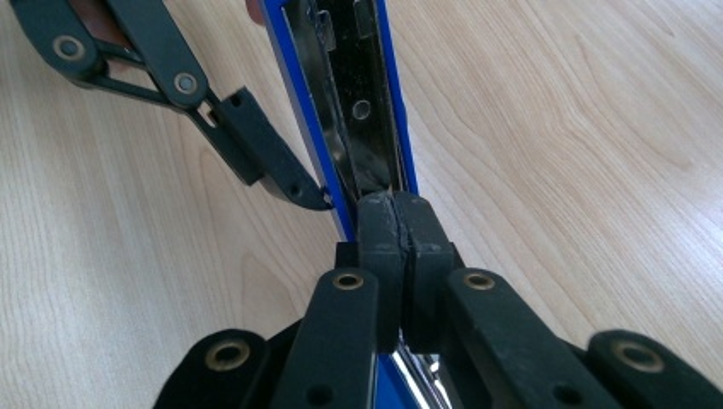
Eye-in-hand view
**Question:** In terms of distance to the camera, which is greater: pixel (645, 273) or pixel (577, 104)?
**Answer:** pixel (577, 104)

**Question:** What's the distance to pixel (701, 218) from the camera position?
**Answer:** 18.3 cm

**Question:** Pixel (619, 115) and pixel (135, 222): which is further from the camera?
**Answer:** pixel (619, 115)

